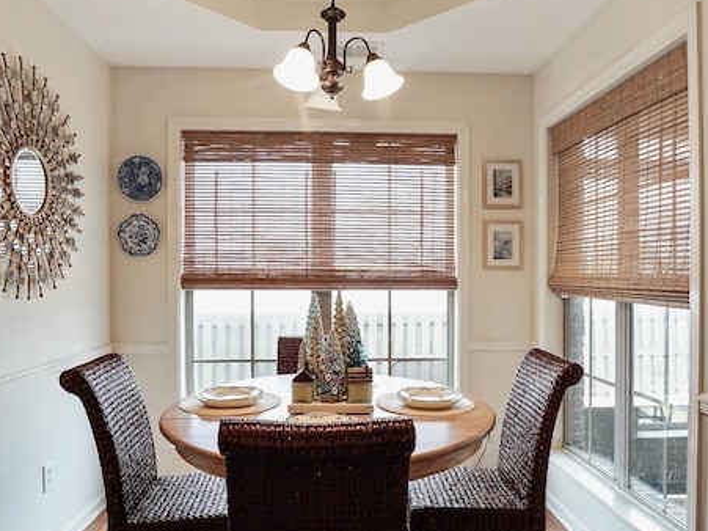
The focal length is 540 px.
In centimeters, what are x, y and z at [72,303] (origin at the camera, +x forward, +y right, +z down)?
(270, -141, 19)

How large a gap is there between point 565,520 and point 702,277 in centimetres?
161

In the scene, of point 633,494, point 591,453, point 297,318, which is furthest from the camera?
point 297,318

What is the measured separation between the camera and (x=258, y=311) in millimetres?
3300

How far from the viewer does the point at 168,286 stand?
3.16 m

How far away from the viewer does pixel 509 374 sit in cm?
324

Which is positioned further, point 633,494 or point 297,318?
point 297,318

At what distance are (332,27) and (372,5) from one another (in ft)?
3.36

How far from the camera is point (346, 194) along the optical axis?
10.6ft

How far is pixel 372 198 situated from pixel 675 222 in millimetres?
1680

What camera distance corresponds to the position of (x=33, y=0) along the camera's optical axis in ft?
7.90

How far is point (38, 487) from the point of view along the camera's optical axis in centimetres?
236

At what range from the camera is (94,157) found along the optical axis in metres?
2.96

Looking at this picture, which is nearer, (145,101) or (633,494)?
(633,494)

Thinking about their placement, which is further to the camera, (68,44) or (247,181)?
(247,181)

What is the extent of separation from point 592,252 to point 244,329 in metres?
2.02

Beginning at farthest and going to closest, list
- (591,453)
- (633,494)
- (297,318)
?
(297,318), (591,453), (633,494)

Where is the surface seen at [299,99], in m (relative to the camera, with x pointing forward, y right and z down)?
(3.22, -0.33, -0.98)

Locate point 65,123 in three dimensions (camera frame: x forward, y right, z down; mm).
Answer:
(2591, -1371, -673)

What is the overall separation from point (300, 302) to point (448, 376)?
1.04 metres

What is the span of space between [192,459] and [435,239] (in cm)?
209

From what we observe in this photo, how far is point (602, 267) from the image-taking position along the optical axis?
250 cm

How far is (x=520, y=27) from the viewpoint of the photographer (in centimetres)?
269
